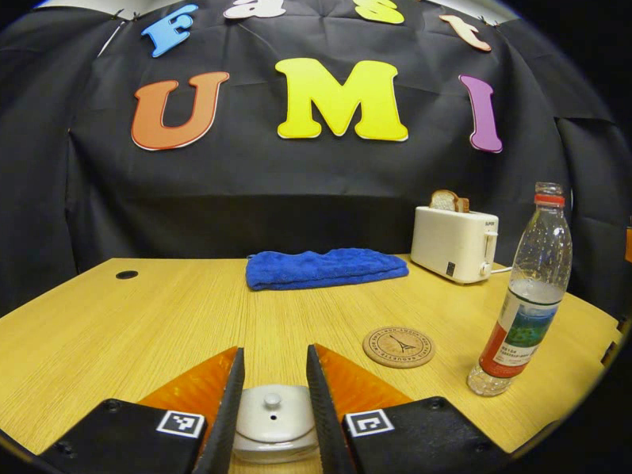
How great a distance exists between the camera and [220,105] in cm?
59.2

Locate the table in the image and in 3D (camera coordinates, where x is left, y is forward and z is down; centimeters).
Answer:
(90, 338), at (28.1, 20.1, 14.7)

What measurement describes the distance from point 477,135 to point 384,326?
692 mm

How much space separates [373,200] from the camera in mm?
636

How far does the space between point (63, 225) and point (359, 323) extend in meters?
0.88

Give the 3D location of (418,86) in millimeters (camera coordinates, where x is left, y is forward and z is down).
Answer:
(-324, 586, -503)

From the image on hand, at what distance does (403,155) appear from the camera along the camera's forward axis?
61.8 cm

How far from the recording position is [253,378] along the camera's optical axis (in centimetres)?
20.7

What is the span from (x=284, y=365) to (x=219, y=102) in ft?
2.40

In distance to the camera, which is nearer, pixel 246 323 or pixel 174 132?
pixel 246 323

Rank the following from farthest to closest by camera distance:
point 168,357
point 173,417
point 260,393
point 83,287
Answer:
point 83,287 → point 168,357 → point 260,393 → point 173,417

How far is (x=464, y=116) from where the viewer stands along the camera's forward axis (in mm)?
593

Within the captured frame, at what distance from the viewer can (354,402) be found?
8.0cm

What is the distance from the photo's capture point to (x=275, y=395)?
93 mm

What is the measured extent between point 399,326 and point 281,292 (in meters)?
0.21

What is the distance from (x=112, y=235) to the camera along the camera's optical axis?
59.5cm

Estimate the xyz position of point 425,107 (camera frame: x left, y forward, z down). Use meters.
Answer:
(-0.330, 0.596, -0.421)
